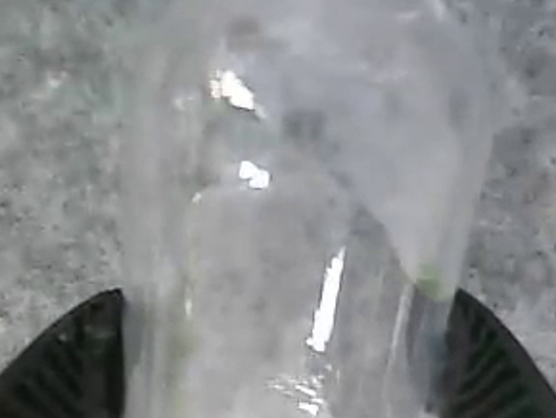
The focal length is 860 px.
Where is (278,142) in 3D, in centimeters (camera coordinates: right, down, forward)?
(0.0, -1.0, 12.9)

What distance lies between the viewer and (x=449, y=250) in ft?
0.46

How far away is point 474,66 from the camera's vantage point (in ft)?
0.43

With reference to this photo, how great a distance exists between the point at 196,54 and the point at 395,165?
0.113 feet

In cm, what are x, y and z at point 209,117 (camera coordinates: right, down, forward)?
(-1.0, -1.4, 12.9)

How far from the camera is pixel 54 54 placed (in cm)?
13.4

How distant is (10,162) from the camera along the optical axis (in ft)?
0.47

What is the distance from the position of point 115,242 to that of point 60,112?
23 mm

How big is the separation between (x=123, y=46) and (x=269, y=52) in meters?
0.02

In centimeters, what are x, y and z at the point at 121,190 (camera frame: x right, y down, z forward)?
(-2.5, -0.3, 14.0)

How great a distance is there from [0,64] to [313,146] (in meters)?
0.05

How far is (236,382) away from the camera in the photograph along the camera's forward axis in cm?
14.2

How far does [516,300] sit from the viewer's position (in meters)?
0.15

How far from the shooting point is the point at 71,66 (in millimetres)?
135

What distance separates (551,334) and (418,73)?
5.8 centimetres

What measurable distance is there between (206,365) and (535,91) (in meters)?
0.07

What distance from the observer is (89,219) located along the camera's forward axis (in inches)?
5.72

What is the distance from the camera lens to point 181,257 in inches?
5.41
